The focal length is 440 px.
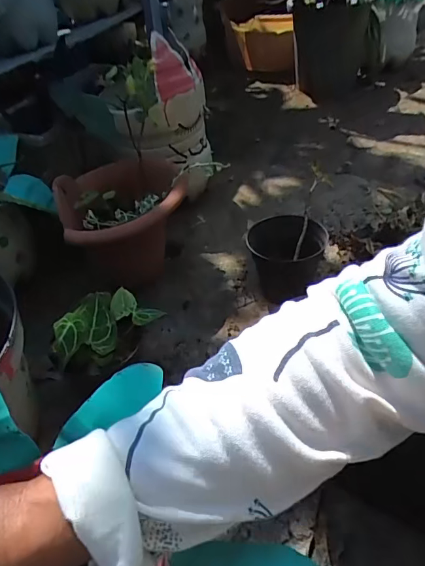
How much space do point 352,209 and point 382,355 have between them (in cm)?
88.0

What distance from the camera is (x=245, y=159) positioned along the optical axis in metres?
1.32

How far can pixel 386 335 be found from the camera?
221 millimetres

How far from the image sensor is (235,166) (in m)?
1.24

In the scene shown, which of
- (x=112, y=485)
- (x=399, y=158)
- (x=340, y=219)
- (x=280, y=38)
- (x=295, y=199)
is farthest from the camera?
(x=280, y=38)

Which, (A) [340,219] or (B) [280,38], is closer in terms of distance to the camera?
(A) [340,219]

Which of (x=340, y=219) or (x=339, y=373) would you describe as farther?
(x=340, y=219)

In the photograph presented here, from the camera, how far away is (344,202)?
1.07 metres

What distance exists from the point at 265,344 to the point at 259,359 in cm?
1.2

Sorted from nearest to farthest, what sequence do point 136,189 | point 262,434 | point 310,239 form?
point 262,434 < point 310,239 < point 136,189

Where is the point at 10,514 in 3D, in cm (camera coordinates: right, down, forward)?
(-8.6, 9.9, 18.6)

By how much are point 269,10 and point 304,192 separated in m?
0.97

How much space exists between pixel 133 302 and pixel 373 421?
1.699ft

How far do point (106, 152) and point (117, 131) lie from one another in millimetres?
77

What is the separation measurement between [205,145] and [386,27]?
1030 millimetres

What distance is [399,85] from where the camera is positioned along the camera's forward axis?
1.65m

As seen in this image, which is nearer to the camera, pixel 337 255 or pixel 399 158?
pixel 337 255

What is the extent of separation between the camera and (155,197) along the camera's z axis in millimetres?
795

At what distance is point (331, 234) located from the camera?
0.99 m

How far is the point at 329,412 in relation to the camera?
0.23 meters

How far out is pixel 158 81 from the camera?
0.88 metres

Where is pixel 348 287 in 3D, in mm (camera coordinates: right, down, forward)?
(75, 3, 239)

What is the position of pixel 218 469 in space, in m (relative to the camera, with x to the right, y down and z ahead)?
(0.003, 0.090, 0.212)
